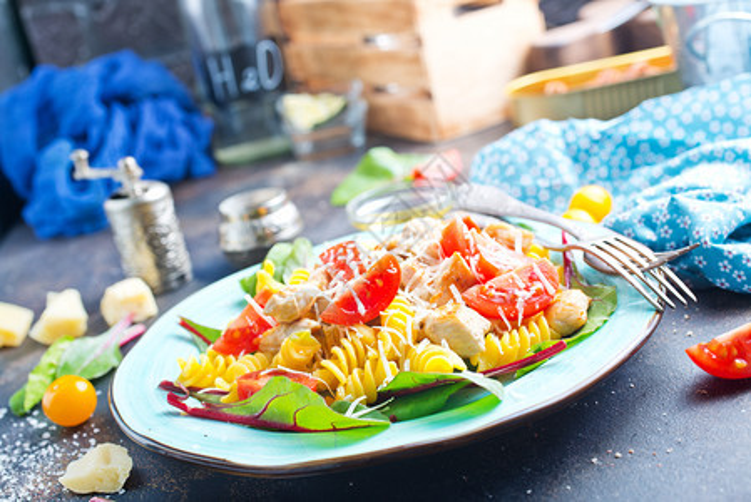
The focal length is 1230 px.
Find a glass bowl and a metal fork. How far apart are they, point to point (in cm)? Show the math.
Glass bowl: at (400, 204), depth ≈ 77.4 cm
Metal fork: at (591, 245), depth ≈ 60.9 cm
Gap in the image plane ≈ 9.5 cm
Depth gap = 77.4 - 60.9 = 16.5 cm
Total distance = √(gap in the image plane² + depth gap²) = √(9.5² + 16.5²) = 19.0 cm
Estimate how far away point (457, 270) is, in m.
0.60
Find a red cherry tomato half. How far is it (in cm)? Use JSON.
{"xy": [515, 291], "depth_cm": 57.8}
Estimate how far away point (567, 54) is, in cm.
101.2
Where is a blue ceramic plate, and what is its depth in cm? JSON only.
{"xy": [345, 445], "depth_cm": 51.8}
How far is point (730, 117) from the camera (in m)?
0.72
